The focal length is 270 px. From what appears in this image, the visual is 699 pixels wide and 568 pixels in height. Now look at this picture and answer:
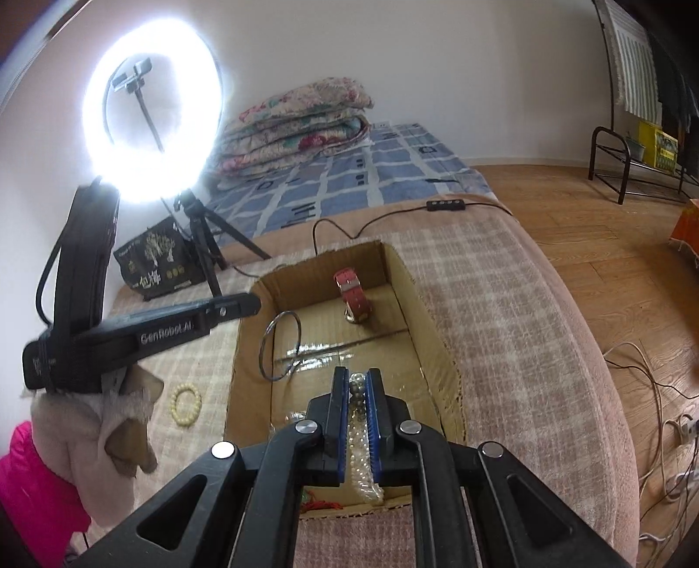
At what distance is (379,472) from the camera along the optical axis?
0.063m

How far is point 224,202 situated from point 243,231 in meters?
0.404

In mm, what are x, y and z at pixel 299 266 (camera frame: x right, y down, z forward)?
(-62, -43, 312)

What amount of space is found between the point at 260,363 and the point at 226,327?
128mm

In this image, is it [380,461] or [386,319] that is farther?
[386,319]

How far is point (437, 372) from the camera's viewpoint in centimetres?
20.3

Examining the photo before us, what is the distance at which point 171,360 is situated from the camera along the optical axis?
13.39 inches

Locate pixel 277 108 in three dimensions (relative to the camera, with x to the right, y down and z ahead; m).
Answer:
(-0.276, -0.721, 0.775)

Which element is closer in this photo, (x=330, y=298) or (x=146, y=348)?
(x=146, y=348)

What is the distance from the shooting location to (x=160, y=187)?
288 millimetres

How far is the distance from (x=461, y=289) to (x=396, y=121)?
1326 mm

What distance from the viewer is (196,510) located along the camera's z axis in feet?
0.132

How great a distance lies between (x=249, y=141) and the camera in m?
0.877

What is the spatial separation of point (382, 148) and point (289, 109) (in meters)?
0.375

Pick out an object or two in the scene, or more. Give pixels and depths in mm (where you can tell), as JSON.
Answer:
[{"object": "lit ring light", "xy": [153, 122]}, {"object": "thin wire hoop", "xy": [279, 344]}, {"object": "folded quilt", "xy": [297, 127], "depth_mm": 852}, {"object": "black bag", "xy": [157, 261], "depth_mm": 440}, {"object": "cream bead bracelet", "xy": [186, 403]}, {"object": "open cardboard box", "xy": [393, 271]}]

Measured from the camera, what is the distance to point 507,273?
289 mm

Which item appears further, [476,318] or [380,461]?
[476,318]

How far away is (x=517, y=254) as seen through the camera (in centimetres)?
30.3
